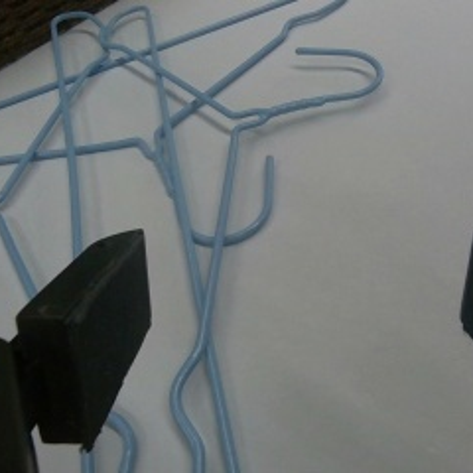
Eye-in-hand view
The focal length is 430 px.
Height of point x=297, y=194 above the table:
0 cm
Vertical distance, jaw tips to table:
7 cm
